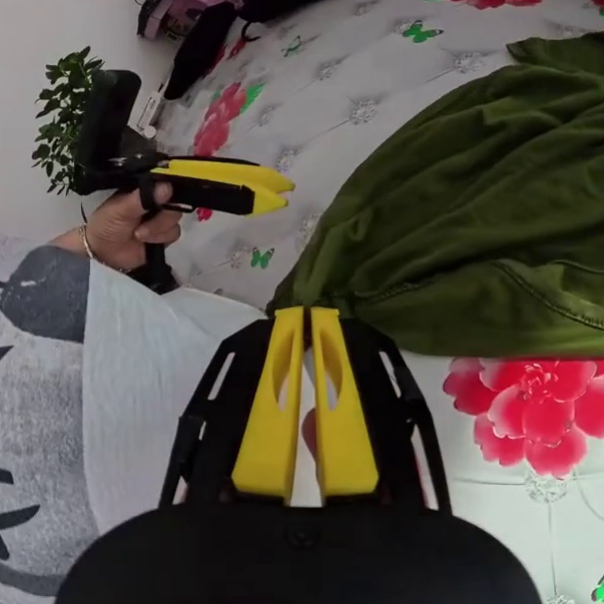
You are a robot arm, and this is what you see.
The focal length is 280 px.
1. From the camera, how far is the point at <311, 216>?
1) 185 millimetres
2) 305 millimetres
2)
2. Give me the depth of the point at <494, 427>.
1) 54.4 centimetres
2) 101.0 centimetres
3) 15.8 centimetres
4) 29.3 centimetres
3)
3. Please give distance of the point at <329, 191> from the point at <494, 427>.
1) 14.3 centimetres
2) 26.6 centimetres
2)
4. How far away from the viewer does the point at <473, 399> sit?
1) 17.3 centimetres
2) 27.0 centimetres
1)
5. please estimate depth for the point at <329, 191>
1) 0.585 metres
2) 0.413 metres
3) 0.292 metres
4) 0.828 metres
3)
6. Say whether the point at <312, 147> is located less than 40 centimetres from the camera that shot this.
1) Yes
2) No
1)
